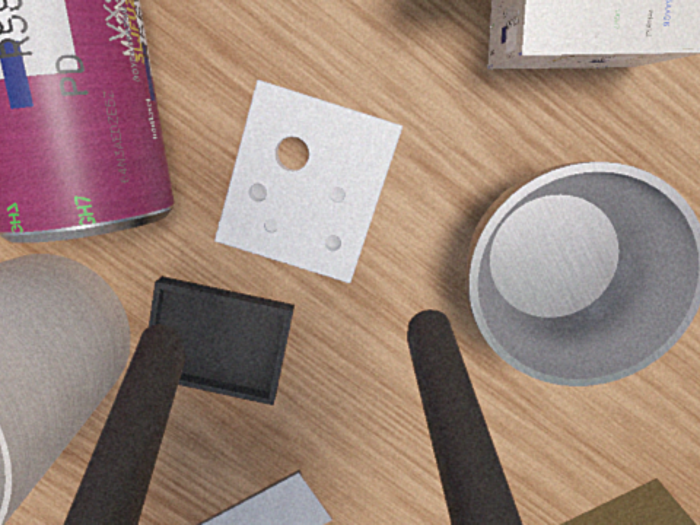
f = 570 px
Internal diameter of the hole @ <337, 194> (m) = 0.008
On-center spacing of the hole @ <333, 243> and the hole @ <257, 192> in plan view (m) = 0.043
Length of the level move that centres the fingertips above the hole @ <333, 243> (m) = 0.007
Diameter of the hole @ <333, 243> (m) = 0.008
